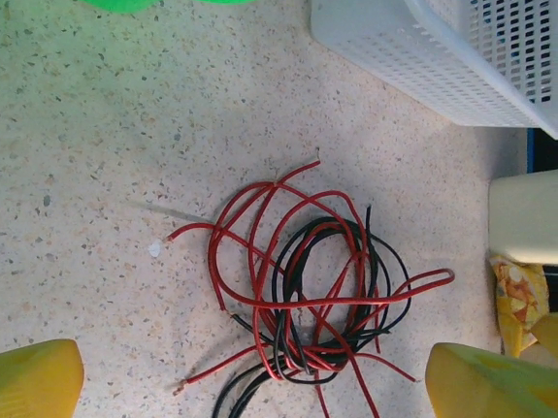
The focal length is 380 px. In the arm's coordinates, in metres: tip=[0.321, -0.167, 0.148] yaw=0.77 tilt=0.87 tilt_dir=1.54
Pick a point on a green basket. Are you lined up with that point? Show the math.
Green basket: pixel (129, 5)
Going straight down, the gripper lands at: (87, 306)
Error right in the picture ≈ 0.007 m
Error up in the picture ≈ 0.159 m
Picture right, in the arm's axes = (cos(yaw), sin(yaw)) = (cos(0.77), sin(0.77)) = (0.718, 0.696)
Picture up, in the arm's axes = (-sin(yaw), cos(yaw)) = (-0.696, 0.718)
Move = error right × picture right + error up × picture up = 0.007 × (0.718, 0.696) + 0.159 × (-0.696, 0.718) = (-0.106, 0.119) m
Goal = tip + move = (0.321, -0.167) + (-0.106, 0.119) = (0.215, -0.048) m
Length of the move = √((-0.106)² + 0.119²) = 0.159 m
Lined up (within 0.02 m)? 0.159 ≥ 0.02, so no
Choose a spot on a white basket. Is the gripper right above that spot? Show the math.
White basket: pixel (473, 53)
Going straight down, the gripper lands at: (87, 306)
Error right in the picture ≈ 0.211 m
Error up in the picture ≈ 0.164 m
Picture right, in the arm's axes = (cos(yaw), sin(yaw)) = (cos(0.77), sin(0.77)) = (0.718, 0.696)
Picture up, in the arm's axes = (-sin(yaw), cos(yaw)) = (-0.696, 0.718)
Move = error right × picture right + error up × picture up = 0.211 × (0.718, 0.696) + 0.164 × (-0.696, 0.718) = (0.037, 0.265) m
Goal = tip + move = (0.321, -0.167) + (0.037, 0.265) = (0.358, 0.098) m
Length of the move = √(0.037² + 0.265²) = 0.268 m
Lined up (within 0.02 m)? 0.268 ≥ 0.02, so no
